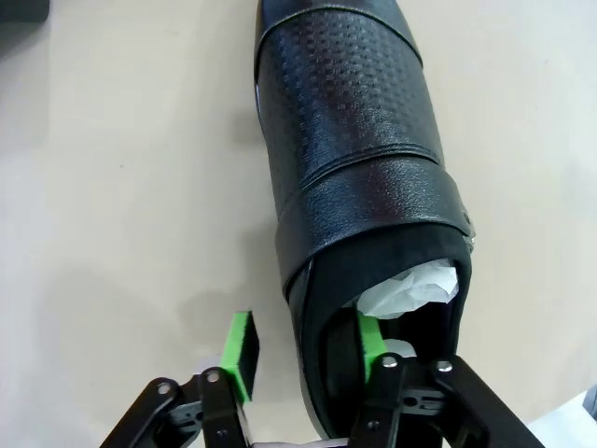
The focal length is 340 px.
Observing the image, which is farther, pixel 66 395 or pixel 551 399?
pixel 551 399

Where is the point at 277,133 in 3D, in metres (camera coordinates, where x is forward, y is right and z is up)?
(0.127, -0.009, 0.037)

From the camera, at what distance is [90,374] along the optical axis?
0.193 m

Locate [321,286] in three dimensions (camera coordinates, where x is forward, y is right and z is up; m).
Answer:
(0.100, 0.006, -0.017)

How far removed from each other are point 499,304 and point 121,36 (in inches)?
11.92

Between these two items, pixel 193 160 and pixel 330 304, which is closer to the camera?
pixel 330 304

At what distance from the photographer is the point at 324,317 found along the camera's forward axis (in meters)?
0.101

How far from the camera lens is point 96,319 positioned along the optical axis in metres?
0.186

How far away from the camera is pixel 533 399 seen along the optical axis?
0.244 meters

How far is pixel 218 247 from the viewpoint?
0.185 meters

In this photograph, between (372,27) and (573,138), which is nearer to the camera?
(372,27)

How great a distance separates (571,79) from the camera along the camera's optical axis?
0.183 metres

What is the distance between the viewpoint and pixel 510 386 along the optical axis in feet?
0.767

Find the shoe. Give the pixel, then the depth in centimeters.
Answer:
(351, 149), 10.8 centimeters

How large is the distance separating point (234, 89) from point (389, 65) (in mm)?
85

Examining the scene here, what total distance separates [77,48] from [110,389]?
0.228m

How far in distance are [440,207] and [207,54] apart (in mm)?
143

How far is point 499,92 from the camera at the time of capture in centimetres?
18.1
